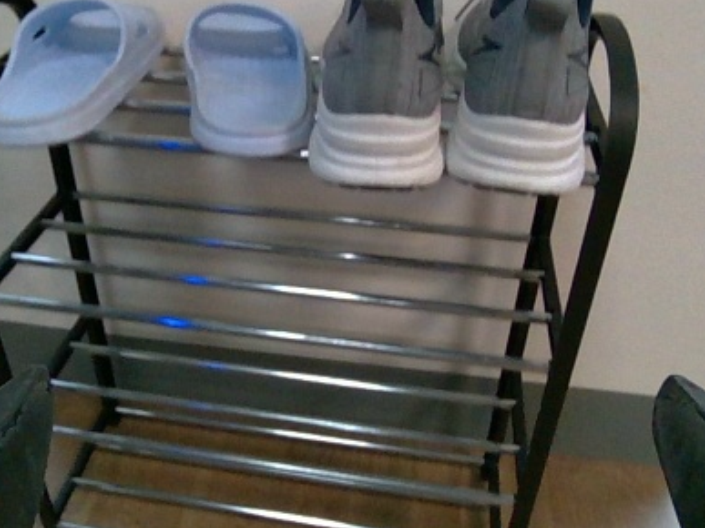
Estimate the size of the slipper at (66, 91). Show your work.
Actual size ≈ 11.6 cm
Endpoints: (42, 144), (107, 2)
Apparent size = √((107 − 42)² + (144 − 2)²) = 156 px
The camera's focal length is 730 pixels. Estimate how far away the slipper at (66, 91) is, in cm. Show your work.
Distance = focal length × actual size ÷ apparent size = 730 × 11.6 ÷ 156 = 54.3 cm
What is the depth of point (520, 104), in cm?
41.2
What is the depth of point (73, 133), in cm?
52.4
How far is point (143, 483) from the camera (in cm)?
89.3
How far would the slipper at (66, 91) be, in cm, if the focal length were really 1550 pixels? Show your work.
Distance = focal length × actual size ÷ apparent size = 1550 × 11.6 ÷ 156 = 115.3 cm
